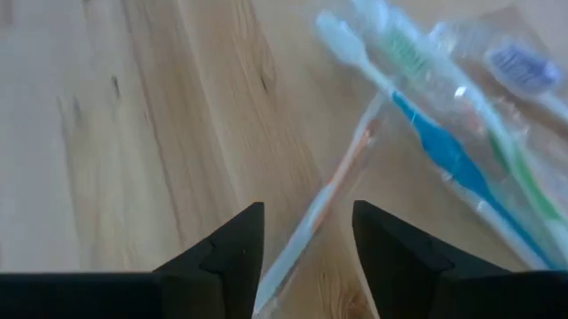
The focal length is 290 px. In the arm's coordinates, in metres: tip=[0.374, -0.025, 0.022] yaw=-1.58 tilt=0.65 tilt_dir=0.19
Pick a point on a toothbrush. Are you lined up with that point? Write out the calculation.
Toothbrush: at (318, 209)
Spot straight below the gripper: (317, 219)
Error right in the picture ≈ 0.000 m
Error up in the picture ≈ 0.004 m
Picture right, in the arm's axes = (cos(yaw), sin(yaw)) = (cos(-1.58), sin(-1.58)) = (-0.009, -1.000)
Picture up, in the arm's axes = (-sin(yaw), cos(yaw)) = (1.000, -0.009)
Move = error right · picture right + error up · picture up = 0.000 · (-0.009, -1.000) + 0.004 · (1.000, -0.009) = (0.004, 0.000) m
Target = tip + move = (0.374, -0.025) + (0.004, 0.000) = (0.378, -0.025) m
Distance to move = √(0.004² + 0.000²) = 0.004 m
Lined up (within 0.02 m)? 0.004 < 0.02, so yes
